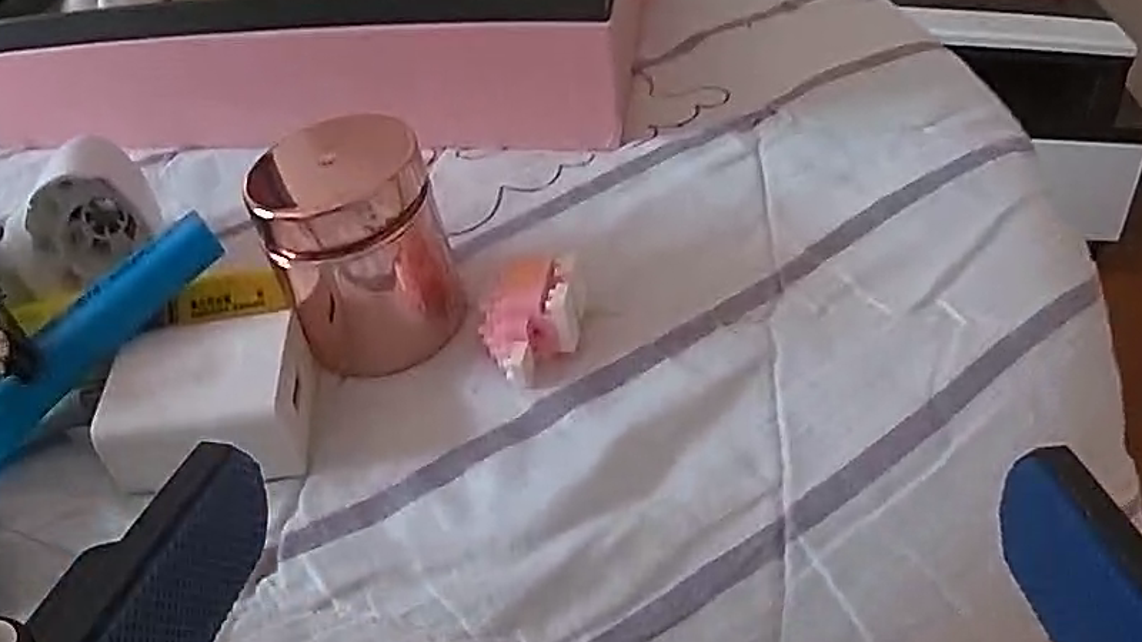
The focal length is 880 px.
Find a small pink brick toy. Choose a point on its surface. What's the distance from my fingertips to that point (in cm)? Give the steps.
Where the fingertips would meet: pixel (634, 448), depth ≈ 12.9 cm
Small pink brick toy: pixel (531, 321), depth ≈ 20.5 cm
Forward = object depth − fingertip depth = 20.5 − 12.9 = 7.6 cm
Right of the fingertips ≈ -2.3 cm
Down from the fingertips ≈ -0.9 cm
Distance = √(forward² + right² + down²) = √(7.6² + (-2.3)² + (-0.9)²) = 8.0 cm
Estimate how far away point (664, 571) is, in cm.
16.2
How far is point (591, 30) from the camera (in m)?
0.271
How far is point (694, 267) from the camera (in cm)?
23.8
